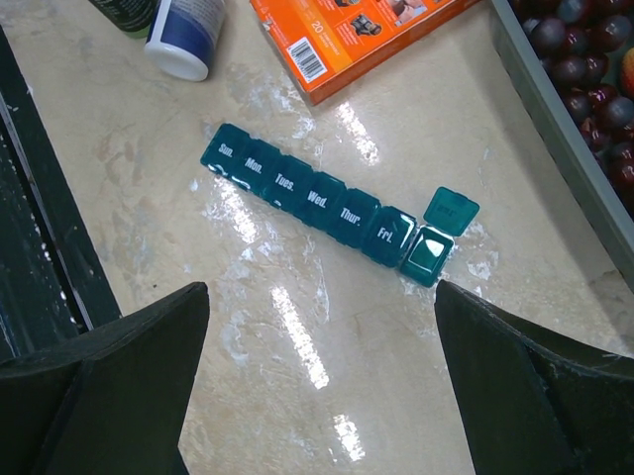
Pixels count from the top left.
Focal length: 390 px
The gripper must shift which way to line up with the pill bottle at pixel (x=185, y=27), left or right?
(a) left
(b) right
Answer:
a
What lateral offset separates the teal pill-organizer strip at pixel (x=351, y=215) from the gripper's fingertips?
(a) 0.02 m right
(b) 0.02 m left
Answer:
a
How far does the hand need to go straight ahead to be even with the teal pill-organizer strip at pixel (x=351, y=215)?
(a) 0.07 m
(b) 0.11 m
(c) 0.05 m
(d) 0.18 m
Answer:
b
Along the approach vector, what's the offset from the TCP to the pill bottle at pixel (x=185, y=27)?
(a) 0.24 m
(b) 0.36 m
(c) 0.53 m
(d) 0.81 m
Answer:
a
